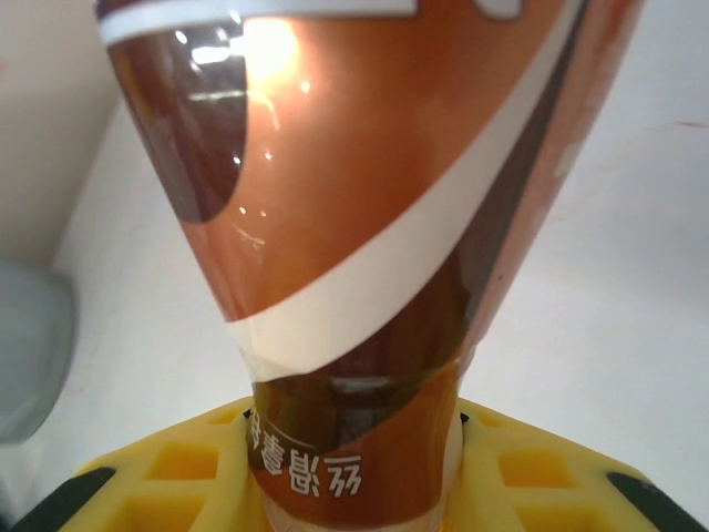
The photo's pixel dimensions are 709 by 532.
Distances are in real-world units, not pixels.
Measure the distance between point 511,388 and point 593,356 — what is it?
42 millimetres

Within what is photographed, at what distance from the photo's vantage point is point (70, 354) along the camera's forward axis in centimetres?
49.0

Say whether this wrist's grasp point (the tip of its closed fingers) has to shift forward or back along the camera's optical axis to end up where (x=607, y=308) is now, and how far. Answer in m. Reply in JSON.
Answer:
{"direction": "forward", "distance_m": 0.112}

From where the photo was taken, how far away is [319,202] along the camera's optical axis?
48 mm

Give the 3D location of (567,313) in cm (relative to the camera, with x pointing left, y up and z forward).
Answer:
(-10.7, -2.3, 21.6)

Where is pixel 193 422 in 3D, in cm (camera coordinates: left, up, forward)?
(2.8, -2.8, 7.7)

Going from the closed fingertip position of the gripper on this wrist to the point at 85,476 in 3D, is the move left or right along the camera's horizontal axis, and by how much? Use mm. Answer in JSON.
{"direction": "left", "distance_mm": 39}

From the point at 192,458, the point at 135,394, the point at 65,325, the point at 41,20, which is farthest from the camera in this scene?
the point at 41,20

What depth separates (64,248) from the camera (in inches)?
22.85

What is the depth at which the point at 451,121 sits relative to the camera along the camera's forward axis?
0.147ft

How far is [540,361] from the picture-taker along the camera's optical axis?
0.712 ft

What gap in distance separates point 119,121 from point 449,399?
66.0 centimetres

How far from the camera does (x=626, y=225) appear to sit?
0.691ft

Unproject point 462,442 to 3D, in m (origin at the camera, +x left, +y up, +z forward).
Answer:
(-0.018, -0.029, 0.071)

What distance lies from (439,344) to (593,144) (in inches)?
8.72

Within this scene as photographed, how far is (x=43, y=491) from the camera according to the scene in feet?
1.47

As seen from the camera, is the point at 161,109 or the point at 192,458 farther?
the point at 192,458

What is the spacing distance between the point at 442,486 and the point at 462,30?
0.06 m

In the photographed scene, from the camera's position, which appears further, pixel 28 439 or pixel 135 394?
pixel 28 439

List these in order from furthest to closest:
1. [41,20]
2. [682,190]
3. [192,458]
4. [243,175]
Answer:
1. [41,20]
2. [682,190]
3. [192,458]
4. [243,175]

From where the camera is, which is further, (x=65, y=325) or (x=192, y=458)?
(x=65, y=325)

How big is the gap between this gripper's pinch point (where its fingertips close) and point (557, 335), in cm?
15.8

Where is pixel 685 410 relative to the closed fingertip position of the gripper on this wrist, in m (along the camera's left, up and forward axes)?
(-0.138, -0.027, 0.086)

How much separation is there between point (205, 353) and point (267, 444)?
317 mm

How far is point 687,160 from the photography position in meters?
0.20

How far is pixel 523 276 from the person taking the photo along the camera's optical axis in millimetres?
232

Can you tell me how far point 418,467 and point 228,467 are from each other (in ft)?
0.09
